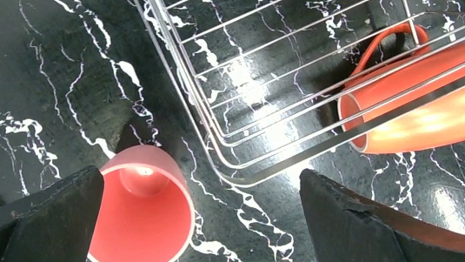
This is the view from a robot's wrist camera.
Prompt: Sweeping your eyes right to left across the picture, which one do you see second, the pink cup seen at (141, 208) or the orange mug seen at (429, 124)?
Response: the pink cup

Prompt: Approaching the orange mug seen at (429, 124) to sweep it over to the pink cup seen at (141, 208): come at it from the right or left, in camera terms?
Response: right

